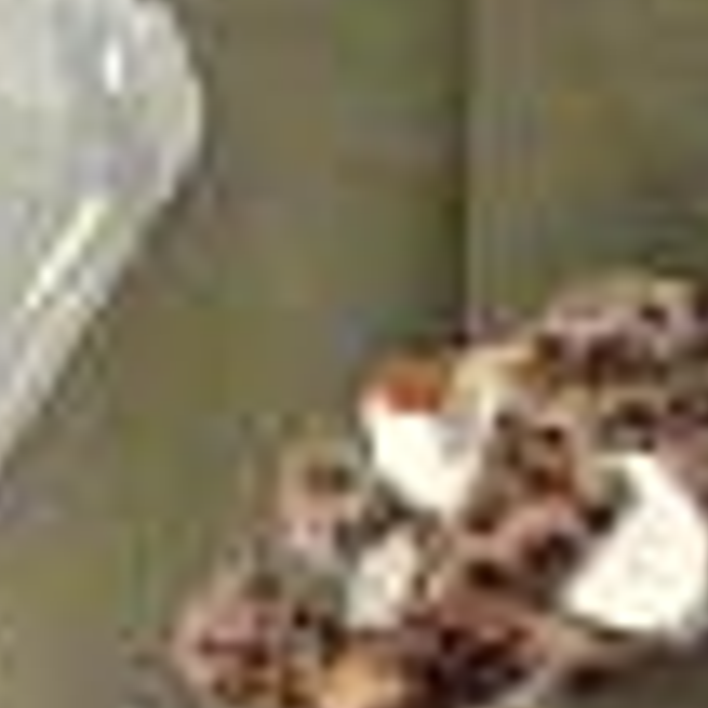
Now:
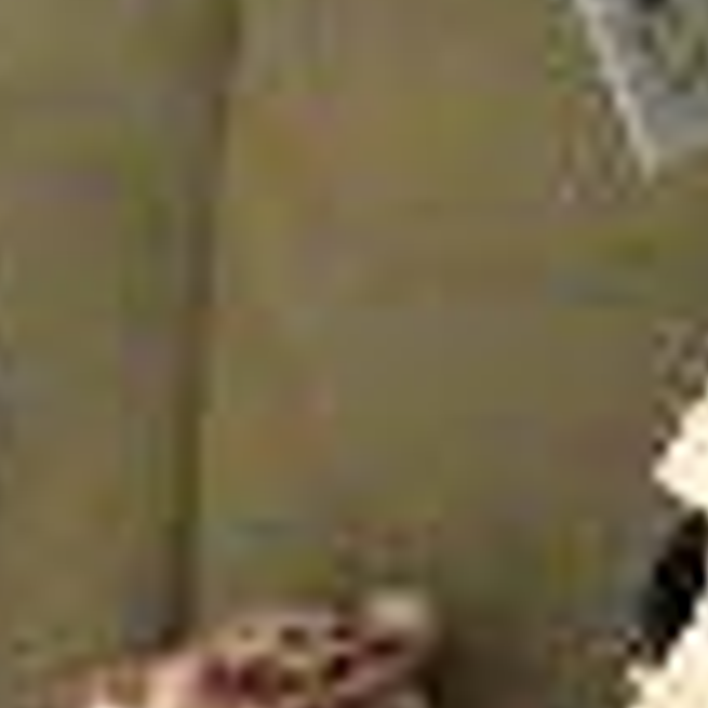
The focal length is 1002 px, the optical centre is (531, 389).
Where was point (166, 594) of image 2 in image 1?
[435, 304]
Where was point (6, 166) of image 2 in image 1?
out of view
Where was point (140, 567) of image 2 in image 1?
[398, 280]
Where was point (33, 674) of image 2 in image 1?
[273, 398]
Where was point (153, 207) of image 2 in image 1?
out of view
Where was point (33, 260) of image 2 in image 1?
out of view
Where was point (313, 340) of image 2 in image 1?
out of view
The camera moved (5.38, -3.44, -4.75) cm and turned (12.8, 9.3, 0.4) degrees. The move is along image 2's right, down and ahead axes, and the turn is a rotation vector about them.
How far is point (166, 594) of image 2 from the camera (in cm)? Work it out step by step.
Match in image 1: (435, 304)
Lens distortion: too large to triangulate
Depth by eye ≈ 36.8 cm
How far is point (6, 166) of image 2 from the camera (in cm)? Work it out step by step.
Match in image 1: out of view, so can't triangulate
Depth by eye ≈ 44.2 cm
